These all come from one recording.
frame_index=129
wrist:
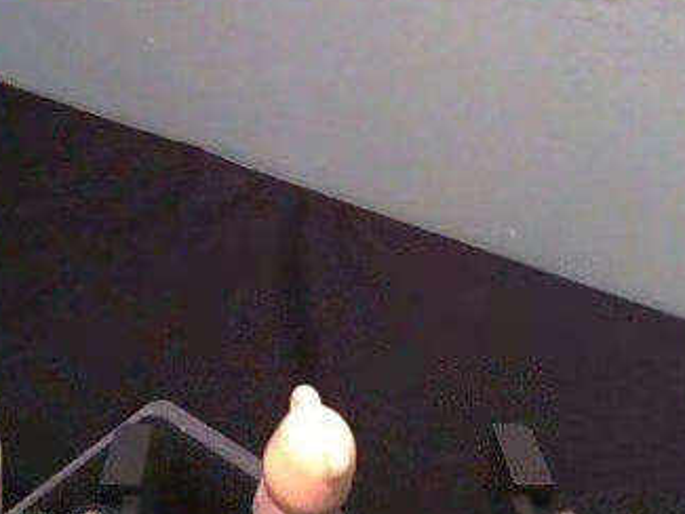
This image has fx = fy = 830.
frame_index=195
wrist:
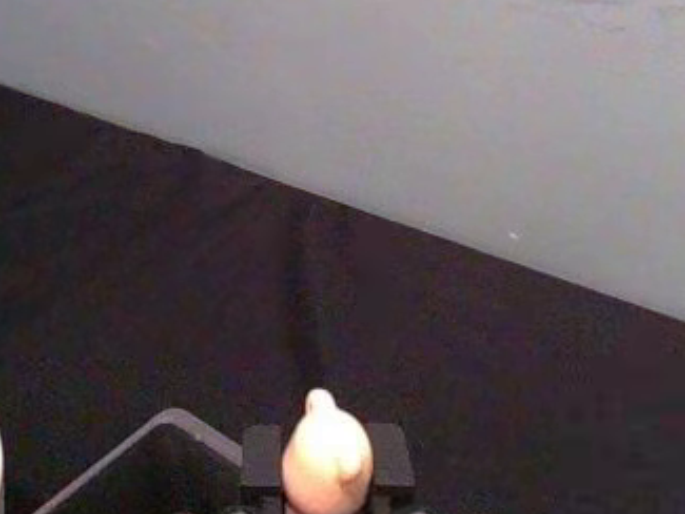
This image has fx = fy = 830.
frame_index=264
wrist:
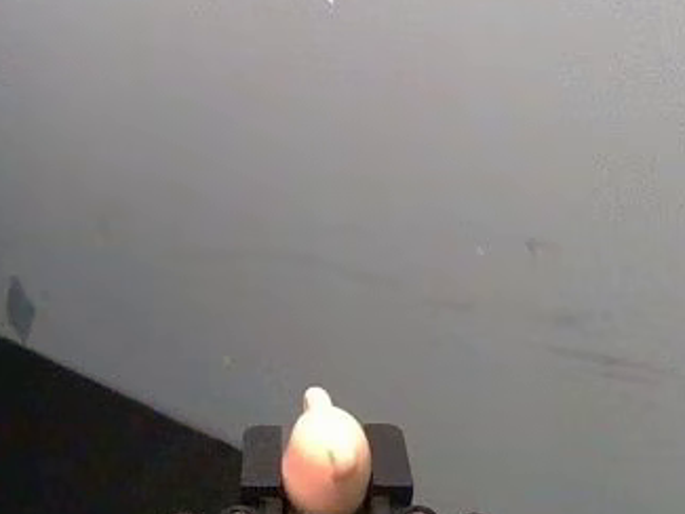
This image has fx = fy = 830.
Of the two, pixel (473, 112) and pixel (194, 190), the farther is pixel (194, 190).
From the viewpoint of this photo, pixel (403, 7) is 45.9 cm away.
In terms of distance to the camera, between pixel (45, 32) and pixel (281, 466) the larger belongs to pixel (45, 32).
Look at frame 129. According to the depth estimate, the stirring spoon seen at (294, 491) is 15.9 cm from the camera.
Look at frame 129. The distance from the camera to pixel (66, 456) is 36.2 cm.
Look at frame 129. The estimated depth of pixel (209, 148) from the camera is 60.0 cm.
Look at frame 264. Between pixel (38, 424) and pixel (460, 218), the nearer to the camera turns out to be pixel (460, 218).
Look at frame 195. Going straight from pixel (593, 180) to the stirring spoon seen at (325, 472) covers 32.0 cm.
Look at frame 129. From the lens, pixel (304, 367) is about 40.7 cm away.
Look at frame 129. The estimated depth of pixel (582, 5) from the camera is 38.5 cm.
